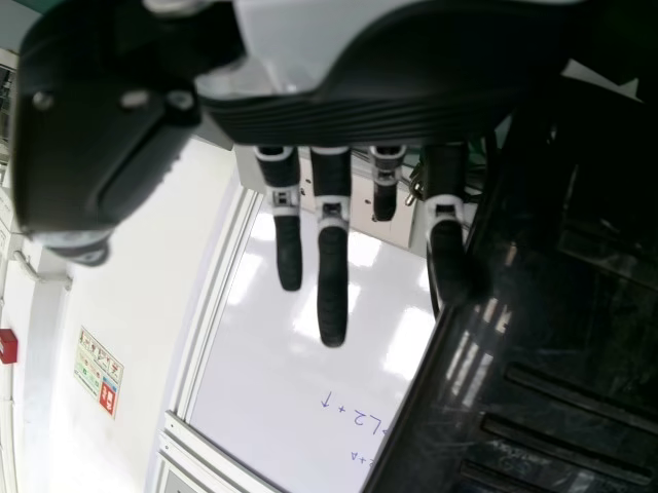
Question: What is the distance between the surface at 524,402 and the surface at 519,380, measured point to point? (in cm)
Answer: 0.4 centimeters

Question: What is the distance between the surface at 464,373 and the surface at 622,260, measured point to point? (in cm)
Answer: 3.3 centimeters

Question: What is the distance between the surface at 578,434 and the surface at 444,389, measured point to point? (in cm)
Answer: 2.5 centimeters

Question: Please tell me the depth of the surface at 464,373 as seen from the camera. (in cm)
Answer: 6.5 centimeters

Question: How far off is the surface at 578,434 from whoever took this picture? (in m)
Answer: 0.055 meters

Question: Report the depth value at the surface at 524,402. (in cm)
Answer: 6.0 centimeters

